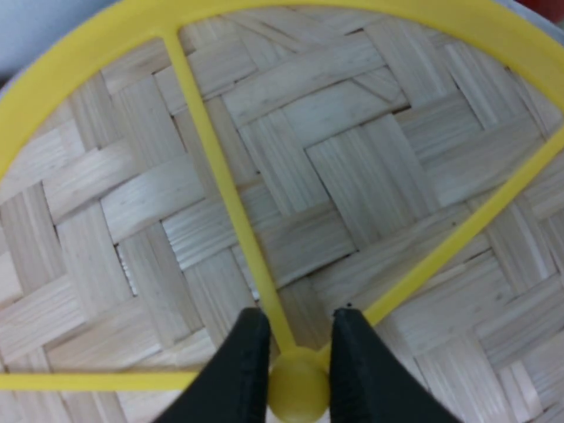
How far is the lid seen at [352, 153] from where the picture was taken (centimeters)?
Maybe 13.1 cm.

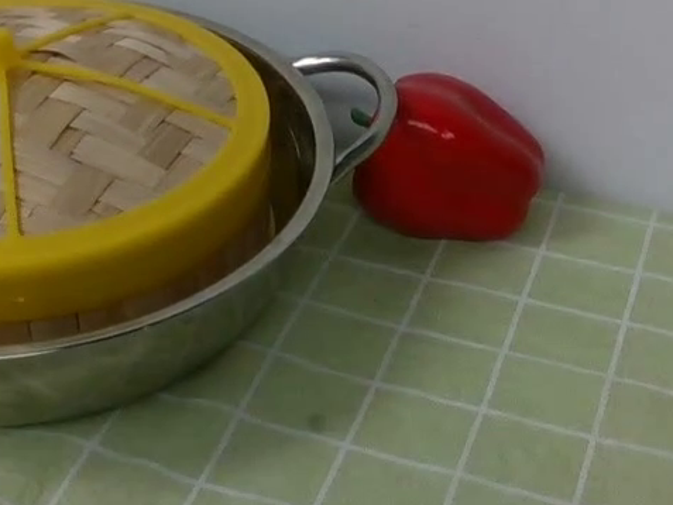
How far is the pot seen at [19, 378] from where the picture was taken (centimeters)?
Maybe 47.5 cm.

